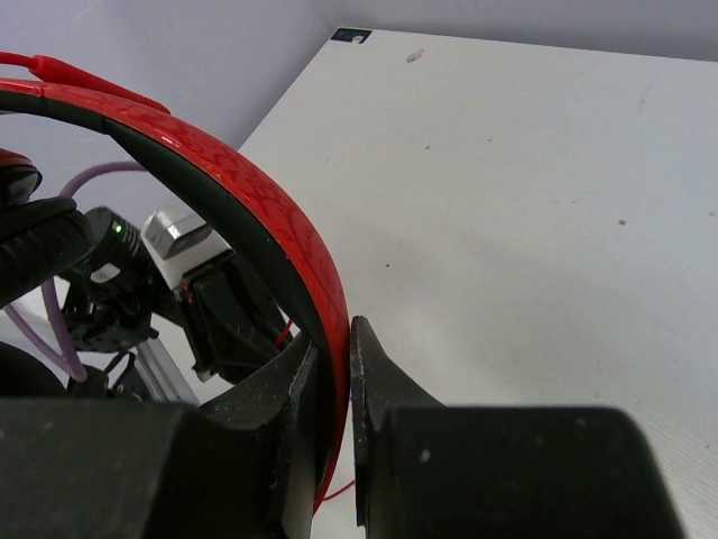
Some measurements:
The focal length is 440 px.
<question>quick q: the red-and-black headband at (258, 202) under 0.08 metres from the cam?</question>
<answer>No</answer>
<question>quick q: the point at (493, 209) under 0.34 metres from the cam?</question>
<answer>No</answer>
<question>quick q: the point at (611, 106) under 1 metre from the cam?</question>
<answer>Yes</answer>
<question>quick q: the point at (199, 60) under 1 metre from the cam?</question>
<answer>Yes</answer>
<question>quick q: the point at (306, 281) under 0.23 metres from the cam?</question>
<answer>Yes</answer>
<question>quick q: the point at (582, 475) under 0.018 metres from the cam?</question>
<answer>No</answer>
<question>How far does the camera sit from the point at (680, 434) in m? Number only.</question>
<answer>0.351</answer>
